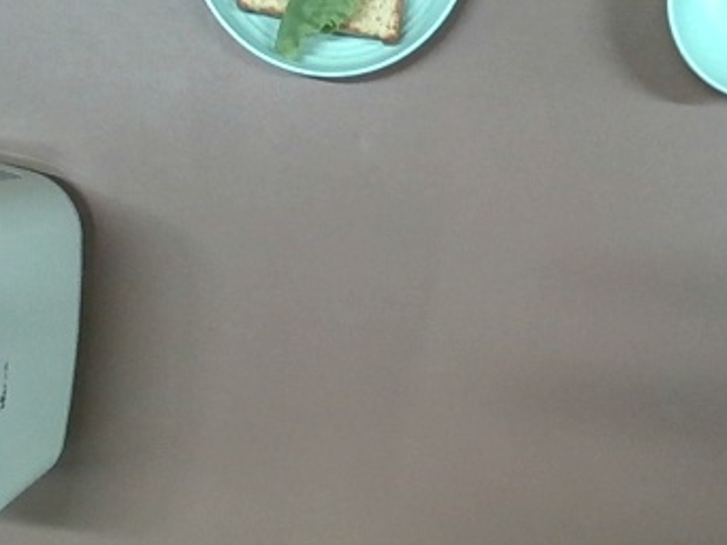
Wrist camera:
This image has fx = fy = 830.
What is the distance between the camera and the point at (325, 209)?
630 mm or so.

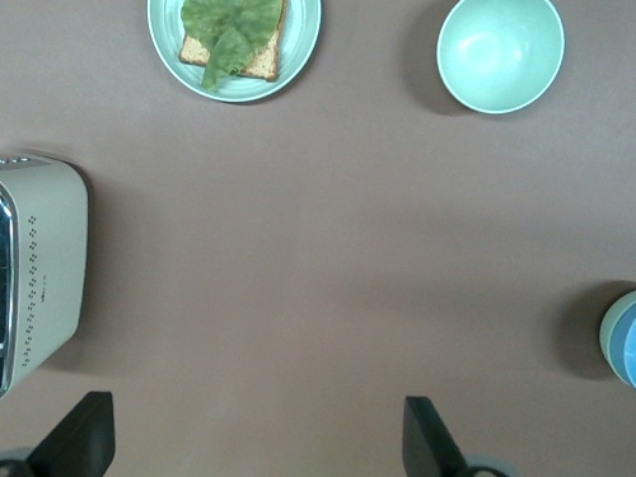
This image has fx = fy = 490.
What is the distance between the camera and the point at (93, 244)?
634 mm or so.

